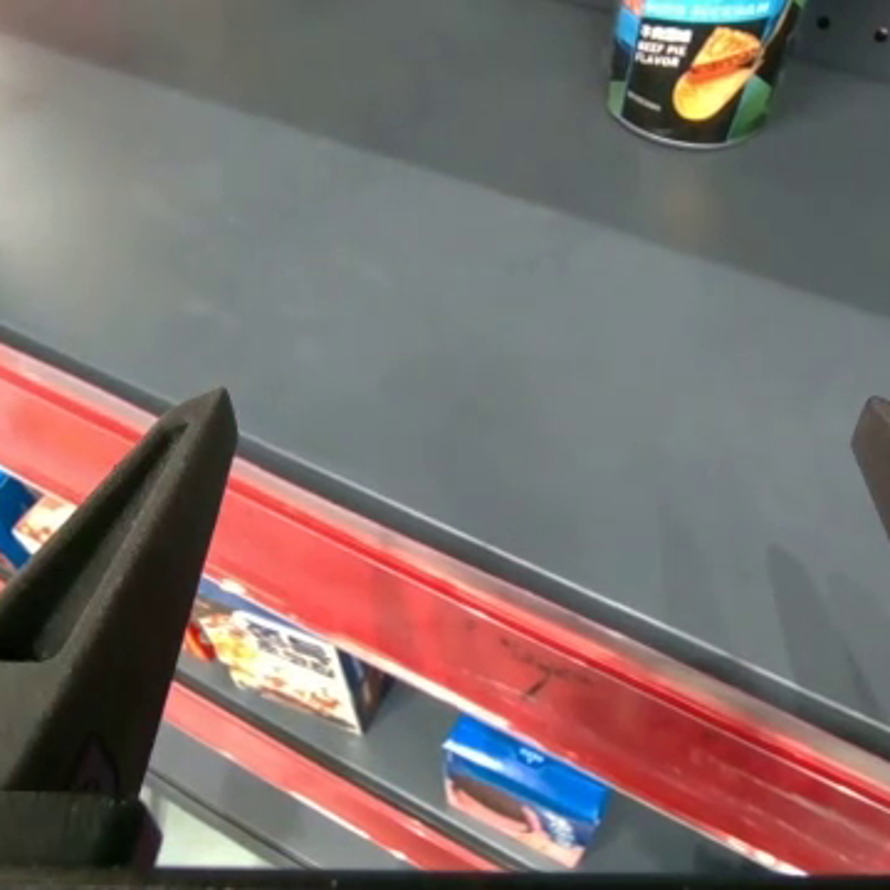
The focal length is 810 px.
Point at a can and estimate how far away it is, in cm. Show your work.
Pixel: (698, 48)
Endpoints: (611, 74), (777, 74)
Size in pixels = 777 - 611 = 166 px
Real size: about 6.7 cm
Depth = focal length * real size / size in pixels = 810 * 6.7 / 166 = 32.7 cm
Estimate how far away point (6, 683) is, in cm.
7.3
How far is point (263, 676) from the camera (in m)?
0.508
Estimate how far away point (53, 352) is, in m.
0.268
